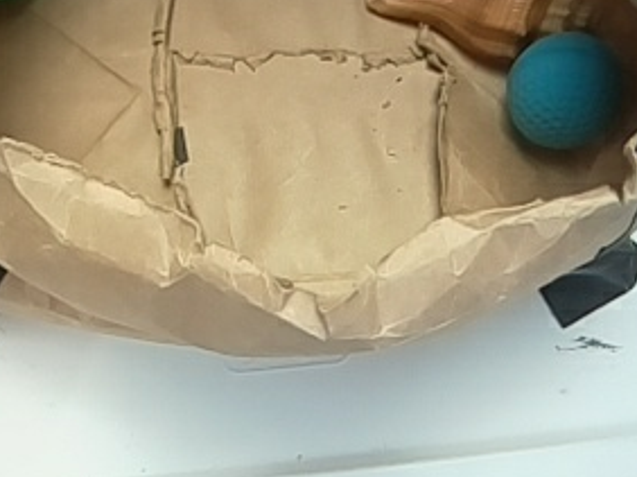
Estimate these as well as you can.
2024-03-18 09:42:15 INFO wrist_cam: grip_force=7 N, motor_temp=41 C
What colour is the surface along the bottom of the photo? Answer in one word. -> White
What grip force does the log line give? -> The log line gives a grip force of 7 N.
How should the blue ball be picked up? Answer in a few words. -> Grip both sides gently so it doesn't roll.
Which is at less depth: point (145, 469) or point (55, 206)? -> point (55, 206)
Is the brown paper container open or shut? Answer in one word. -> Open
